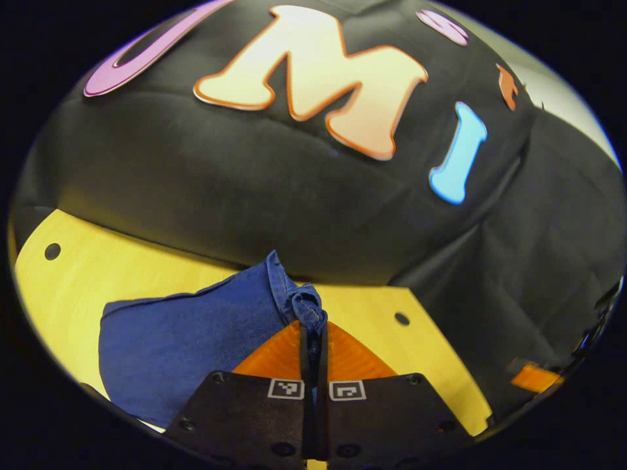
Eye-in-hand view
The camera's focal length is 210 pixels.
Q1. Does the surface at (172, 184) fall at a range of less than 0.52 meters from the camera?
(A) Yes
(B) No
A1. (A)

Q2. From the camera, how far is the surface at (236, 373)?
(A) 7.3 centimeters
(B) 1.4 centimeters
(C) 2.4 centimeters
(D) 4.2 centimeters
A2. (A)

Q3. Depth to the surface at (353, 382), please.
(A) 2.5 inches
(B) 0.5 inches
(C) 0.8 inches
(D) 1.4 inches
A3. (A)

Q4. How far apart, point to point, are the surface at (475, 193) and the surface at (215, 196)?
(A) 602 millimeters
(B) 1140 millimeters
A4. (A)

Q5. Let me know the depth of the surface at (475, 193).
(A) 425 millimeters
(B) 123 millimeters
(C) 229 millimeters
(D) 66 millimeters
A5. (A)

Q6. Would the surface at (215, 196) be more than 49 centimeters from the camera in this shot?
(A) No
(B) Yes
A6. (A)

